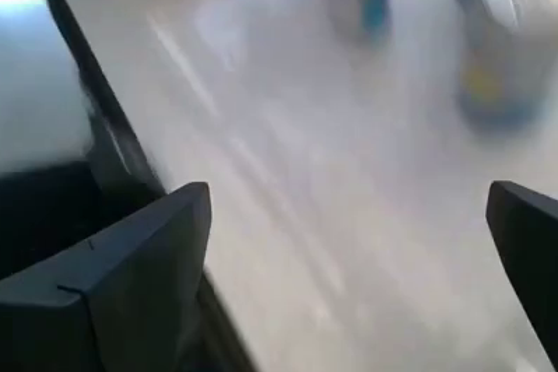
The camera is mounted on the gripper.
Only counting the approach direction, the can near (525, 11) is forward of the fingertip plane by 14.3 cm.
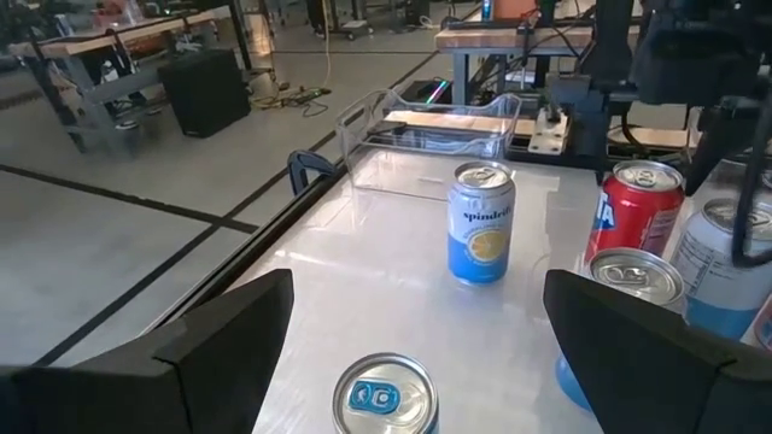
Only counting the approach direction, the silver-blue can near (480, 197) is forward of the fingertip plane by 25.8 cm.
